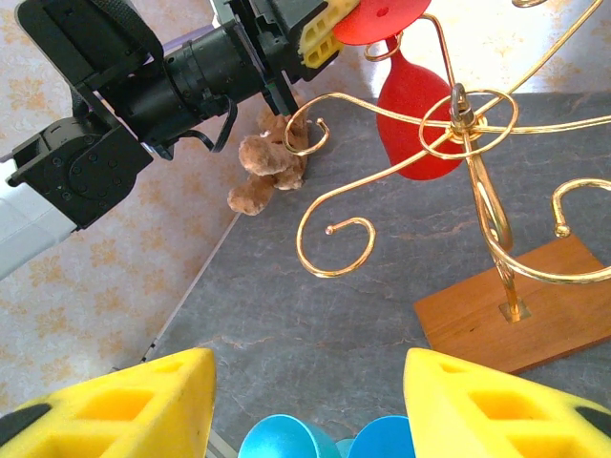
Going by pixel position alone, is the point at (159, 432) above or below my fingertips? In the picture, the point at (159, 432) is below the fingertips.
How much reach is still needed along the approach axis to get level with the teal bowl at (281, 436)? About 17.1 centimeters.
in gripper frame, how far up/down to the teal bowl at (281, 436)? You'd move 27.6 centimeters down.
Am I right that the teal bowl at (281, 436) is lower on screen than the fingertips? Yes.
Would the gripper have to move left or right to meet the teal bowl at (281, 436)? The teal bowl at (281, 436)? left.
